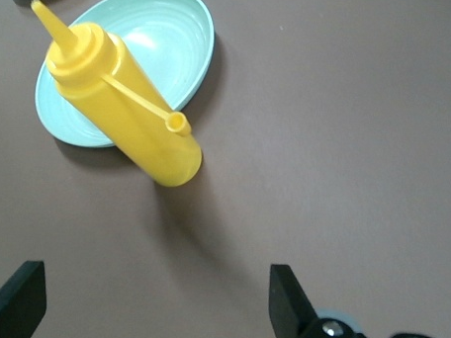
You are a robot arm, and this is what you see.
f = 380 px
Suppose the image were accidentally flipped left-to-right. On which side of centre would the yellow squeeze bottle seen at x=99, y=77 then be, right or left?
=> right
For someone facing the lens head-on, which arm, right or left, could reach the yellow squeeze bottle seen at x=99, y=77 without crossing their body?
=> right
